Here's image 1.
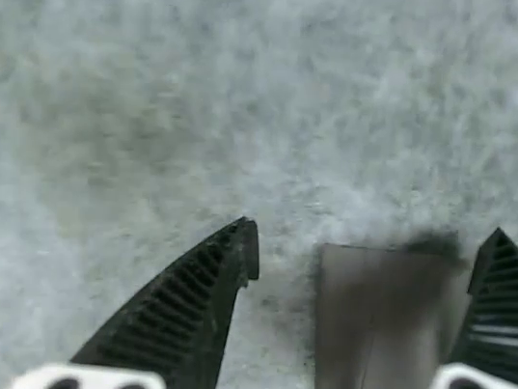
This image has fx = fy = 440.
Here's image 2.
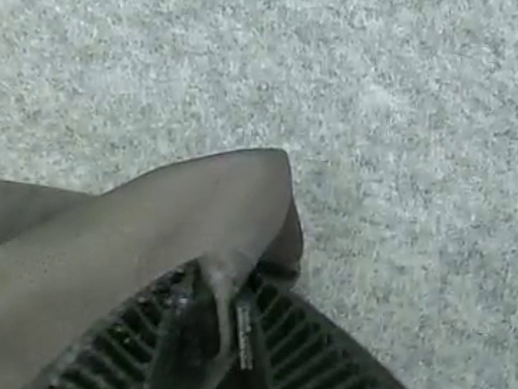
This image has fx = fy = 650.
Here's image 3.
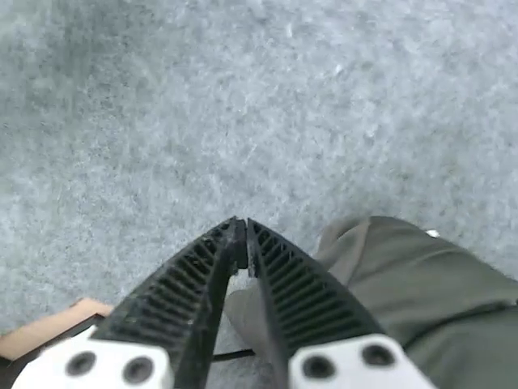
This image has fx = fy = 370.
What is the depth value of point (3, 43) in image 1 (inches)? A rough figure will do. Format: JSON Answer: {"result_in": 4}
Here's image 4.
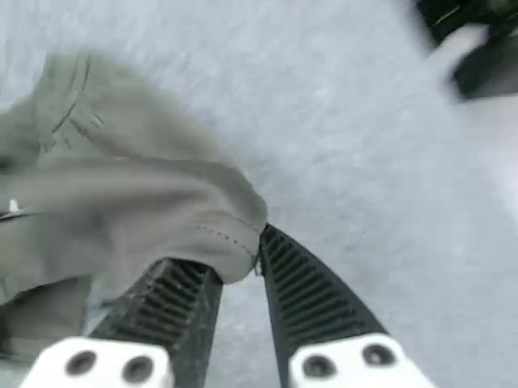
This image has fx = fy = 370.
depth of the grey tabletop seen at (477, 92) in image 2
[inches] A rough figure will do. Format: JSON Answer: {"result_in": 9}
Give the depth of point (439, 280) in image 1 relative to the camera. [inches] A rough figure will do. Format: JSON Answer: {"result_in": 5}
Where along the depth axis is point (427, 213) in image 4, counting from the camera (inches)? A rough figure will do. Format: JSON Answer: {"result_in": 15}
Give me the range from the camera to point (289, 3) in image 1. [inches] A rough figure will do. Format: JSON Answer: {"result_in": 4}
